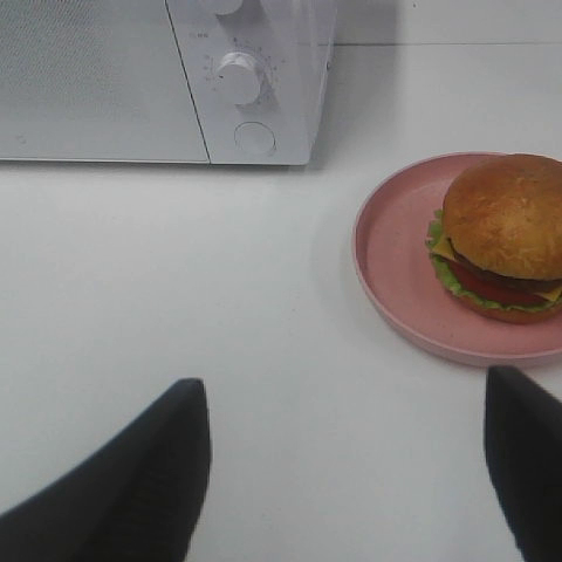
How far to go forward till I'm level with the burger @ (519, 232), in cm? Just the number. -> 24.1
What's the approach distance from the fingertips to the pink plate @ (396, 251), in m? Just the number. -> 0.338
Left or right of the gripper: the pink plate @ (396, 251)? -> right
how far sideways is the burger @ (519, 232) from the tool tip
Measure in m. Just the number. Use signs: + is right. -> +0.117
